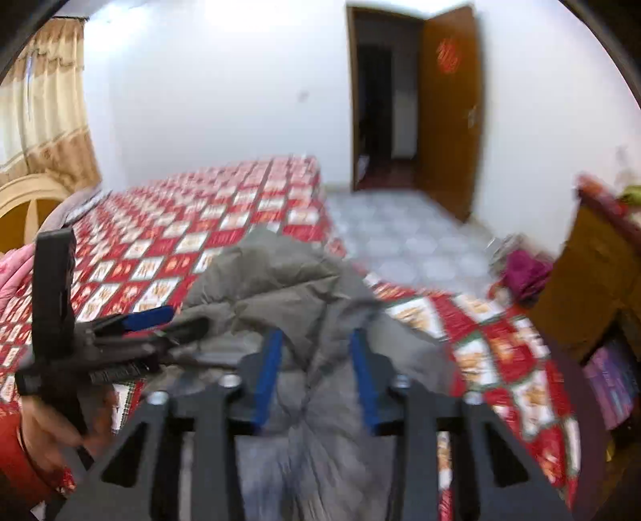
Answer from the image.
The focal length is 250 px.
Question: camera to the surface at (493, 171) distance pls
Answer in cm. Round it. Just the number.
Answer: 132

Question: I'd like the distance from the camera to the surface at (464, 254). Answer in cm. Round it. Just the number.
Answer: 145

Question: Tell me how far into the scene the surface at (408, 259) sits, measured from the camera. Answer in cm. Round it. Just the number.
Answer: 146

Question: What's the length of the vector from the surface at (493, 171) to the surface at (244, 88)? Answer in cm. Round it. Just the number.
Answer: 214

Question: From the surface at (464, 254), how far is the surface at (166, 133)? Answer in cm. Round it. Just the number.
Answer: 275

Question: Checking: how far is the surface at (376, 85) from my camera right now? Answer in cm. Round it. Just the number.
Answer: 210

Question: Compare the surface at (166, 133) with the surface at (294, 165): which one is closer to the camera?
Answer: surface at (294, 165)

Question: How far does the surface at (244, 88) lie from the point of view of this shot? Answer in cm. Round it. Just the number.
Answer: 165

